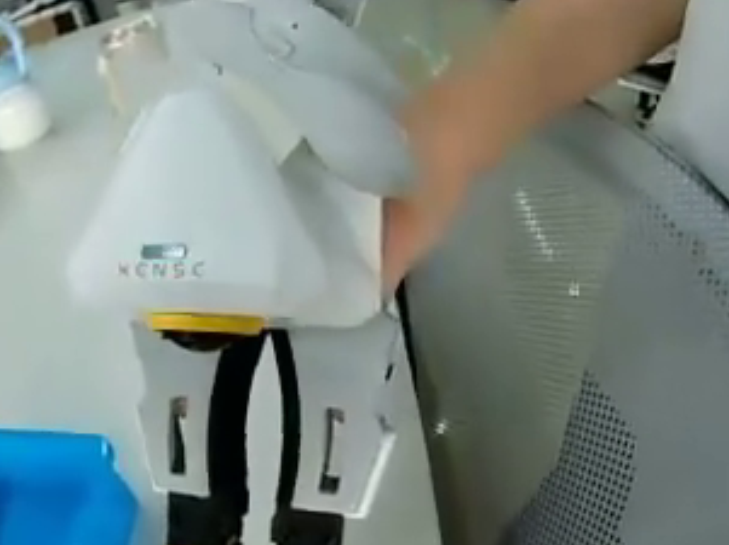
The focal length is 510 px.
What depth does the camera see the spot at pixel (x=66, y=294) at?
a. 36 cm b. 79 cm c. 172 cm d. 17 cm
a
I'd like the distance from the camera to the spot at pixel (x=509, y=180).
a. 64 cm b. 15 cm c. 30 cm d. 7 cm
c
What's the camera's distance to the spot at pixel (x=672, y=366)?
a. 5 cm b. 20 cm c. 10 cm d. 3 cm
b
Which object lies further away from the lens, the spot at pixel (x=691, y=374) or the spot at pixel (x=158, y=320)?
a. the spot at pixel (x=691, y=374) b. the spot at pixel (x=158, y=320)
a
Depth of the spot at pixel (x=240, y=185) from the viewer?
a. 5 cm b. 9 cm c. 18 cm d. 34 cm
b
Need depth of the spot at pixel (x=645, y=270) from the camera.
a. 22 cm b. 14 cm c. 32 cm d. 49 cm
a
